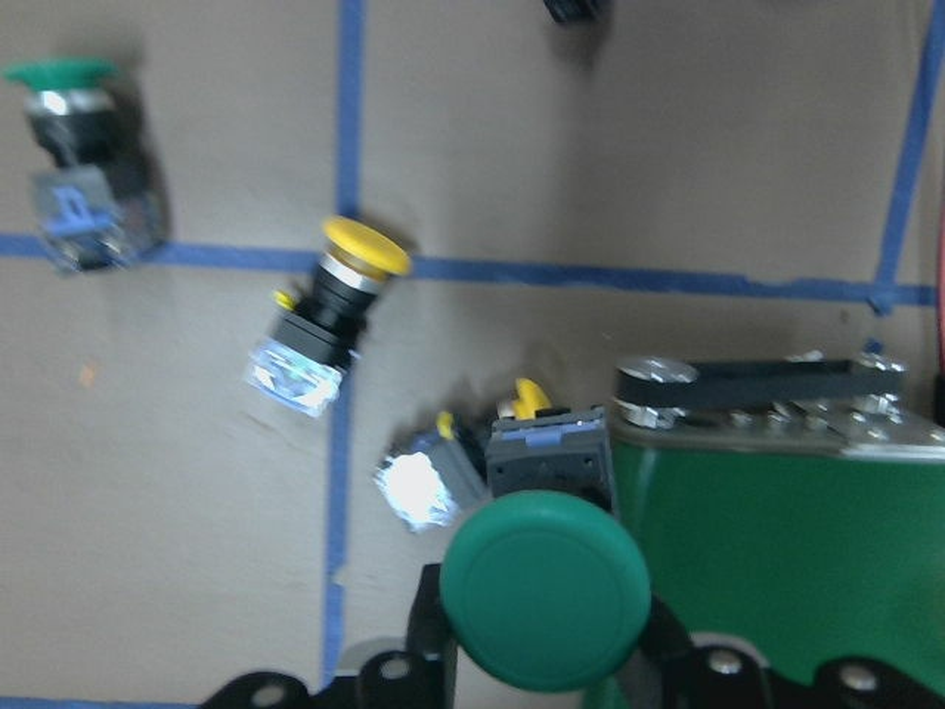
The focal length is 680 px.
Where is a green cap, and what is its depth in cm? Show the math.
Pixel: (542, 576)
Edges: (452, 545), (637, 638)
Size in pixels = √((637 − 452)² + (638 − 545)²) = 207 px
Actual size ≈ 3.8 cm
Depth = focal length × actual size / size in pixels = 680 × 3.8 / 207 = 12.5 cm
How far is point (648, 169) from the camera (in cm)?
29.0
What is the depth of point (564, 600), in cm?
12.3
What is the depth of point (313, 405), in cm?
28.5
